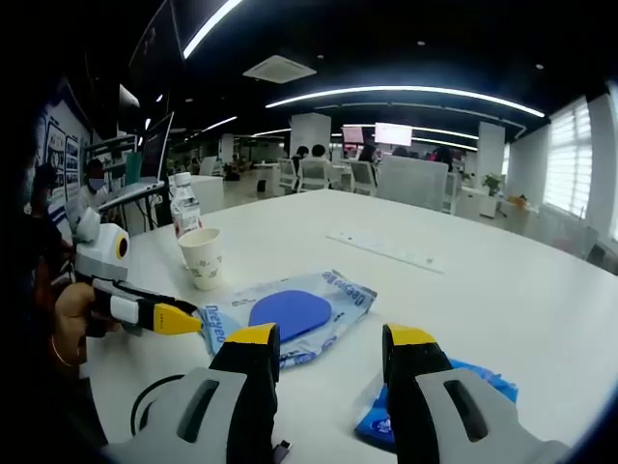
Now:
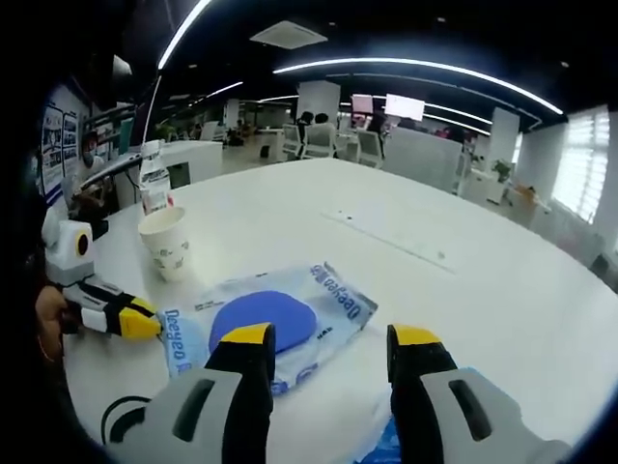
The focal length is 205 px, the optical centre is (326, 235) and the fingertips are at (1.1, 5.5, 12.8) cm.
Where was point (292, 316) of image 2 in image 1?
[312, 307]
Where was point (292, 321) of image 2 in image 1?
[312, 310]
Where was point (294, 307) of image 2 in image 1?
[313, 301]
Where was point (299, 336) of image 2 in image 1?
[320, 320]
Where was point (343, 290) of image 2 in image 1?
[350, 286]
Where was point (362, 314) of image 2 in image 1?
[366, 301]
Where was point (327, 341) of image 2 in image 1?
[341, 322]
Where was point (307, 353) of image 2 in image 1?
[326, 331]
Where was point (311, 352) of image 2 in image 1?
[329, 330]
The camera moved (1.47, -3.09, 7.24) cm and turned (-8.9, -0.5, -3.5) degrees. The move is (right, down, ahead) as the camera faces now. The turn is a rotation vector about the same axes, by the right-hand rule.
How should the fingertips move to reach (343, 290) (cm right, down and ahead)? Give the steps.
Same point in image 1: (350, 286)
Lens distortion: small
With the camera's turn undone = (350, 286) rotated by (8.9, 0.5, 3.5) degrees = (349, 255)
Disparity in y = 255 - 290 = -35 px
Pixels from centre = 255 - 235 = 20 px
Depth = (focal length * move down - pixels from centre * move ahead) / disparity = (205 * (-3.09) - 20 * 7.24) / (-35) = (-633.45 - 144.8) / (-35) = -778.25 / (-35) = 22.2 cm
Right of the camera = (x - centre x) * depth / focal length = (343 - 326) * 22.2 / 205 = 1.8 cm
Down from the camera = (y - centre y) * depth / focal length = (290 - 235) * 22.2 / 205 = 6.0 cm
From the fingertips = (right, down, depth) - fingertips = (1.8, 6.0, 22.2) - (1.1, 5.5, 12.8) = (0.7, 0.5, 9.4) cm
Would the fingertips close on that exact spot? no
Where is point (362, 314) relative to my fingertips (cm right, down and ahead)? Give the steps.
Same point in image 1: (366, 301)
Lens distortion: small
With the camera's turn undone = (366, 301) rotated by (8.9, 0.5, 3.5) degrees = (363, 270)
Disparity in y = 270 - 314 = -44 px
Pixels from centre = 270 - 235 = 35 px
Depth = (focal length * move down - pixels from centre * move ahead) / disparity = (205 * (-3.09) - 35 * 7.24) / (-44) = (-633.45 - 253.4) / (-44) = -886.85 / (-44) = 20.2 cm
Right of the camera ~ 3.8 cm
Down from the camera ~ 8.3 cm
From the fingertips = (right, down, depth) - fingertips = (3.8, 8.3, 20.2) - (1.1, 5.5, 12.8) = (2.7, 2.8, 7.4) cm
Would the fingertips close on that exact spot? no
